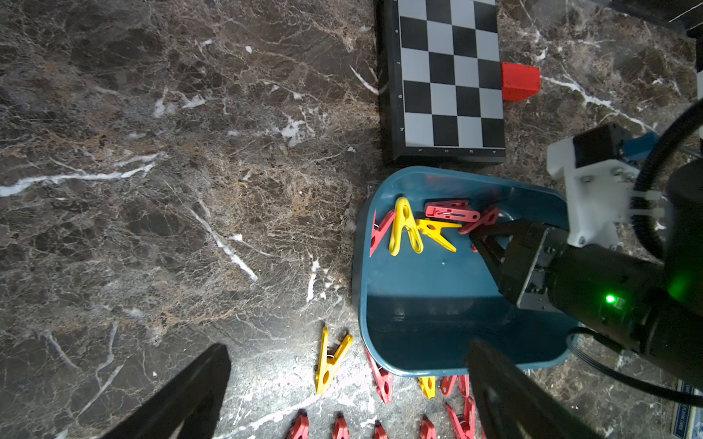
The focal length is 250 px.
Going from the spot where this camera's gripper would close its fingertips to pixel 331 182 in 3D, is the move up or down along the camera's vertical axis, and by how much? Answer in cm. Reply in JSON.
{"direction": "up", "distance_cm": 8.1}

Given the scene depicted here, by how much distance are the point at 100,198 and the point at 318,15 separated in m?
0.264

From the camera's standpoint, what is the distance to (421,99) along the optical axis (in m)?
0.259

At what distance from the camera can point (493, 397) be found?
0.265 feet

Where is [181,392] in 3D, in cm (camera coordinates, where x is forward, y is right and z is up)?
(7.0, -4.7, -4.8)

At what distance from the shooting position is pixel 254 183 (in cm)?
24.0

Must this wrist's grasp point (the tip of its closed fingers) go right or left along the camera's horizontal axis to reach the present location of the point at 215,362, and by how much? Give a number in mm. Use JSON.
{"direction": "left", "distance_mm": 46}

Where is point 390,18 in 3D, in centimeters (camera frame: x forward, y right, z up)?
(25.3, 4.7, 18.7)

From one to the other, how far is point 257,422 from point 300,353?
0.067 m

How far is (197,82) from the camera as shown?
0.757ft

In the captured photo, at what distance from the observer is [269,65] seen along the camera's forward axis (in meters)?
0.249

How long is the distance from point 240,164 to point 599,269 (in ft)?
0.981

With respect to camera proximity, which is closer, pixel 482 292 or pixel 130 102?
pixel 130 102

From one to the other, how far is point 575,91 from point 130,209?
0.569 metres

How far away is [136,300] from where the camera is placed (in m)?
0.211

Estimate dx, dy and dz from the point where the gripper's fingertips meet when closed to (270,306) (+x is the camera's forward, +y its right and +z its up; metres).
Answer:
(0.143, -0.072, -0.034)

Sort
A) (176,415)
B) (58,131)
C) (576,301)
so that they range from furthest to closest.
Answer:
(58,131) > (576,301) > (176,415)

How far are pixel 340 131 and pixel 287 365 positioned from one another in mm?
229

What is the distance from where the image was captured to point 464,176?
222mm

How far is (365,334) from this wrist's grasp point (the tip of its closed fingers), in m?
0.106

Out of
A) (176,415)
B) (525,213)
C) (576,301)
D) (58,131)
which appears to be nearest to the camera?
(176,415)

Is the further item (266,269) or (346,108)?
(346,108)

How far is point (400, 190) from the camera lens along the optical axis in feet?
0.841

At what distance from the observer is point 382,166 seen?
27.6 cm

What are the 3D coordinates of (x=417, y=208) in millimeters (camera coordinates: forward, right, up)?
(280, 82, 5)

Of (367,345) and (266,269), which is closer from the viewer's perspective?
(367,345)

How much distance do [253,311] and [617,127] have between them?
1.103ft
